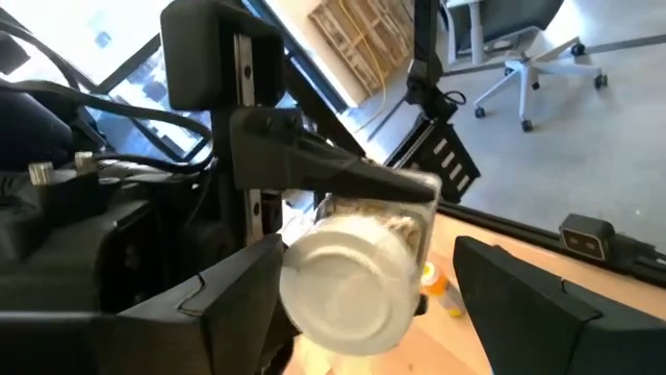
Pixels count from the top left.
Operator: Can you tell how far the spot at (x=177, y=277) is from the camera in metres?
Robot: 0.146
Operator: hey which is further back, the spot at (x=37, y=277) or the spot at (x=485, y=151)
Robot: spot at (x=485, y=151)
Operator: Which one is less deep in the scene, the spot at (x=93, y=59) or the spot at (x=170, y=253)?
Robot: spot at (x=170, y=253)
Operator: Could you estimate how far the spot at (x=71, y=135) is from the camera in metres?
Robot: 0.152
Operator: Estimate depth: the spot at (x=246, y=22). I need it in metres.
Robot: 0.136
